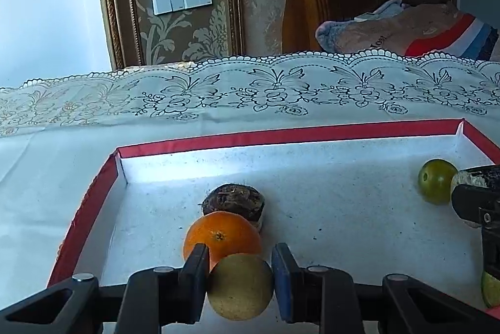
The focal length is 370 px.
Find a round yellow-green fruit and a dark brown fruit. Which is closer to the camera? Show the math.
Round yellow-green fruit: pixel (240, 287), depth ≈ 12.4 cm
Dark brown fruit: pixel (235, 201), depth ≈ 23.3 cm
Depths: 12.4 < 23.3
Closer: round yellow-green fruit
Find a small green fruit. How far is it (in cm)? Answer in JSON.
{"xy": [437, 180], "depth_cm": 23.6}
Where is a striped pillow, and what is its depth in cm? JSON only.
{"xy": [439, 33], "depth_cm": 119.9}
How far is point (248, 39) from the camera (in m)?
1.109
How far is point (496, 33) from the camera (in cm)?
162.7
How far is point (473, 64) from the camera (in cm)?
52.1
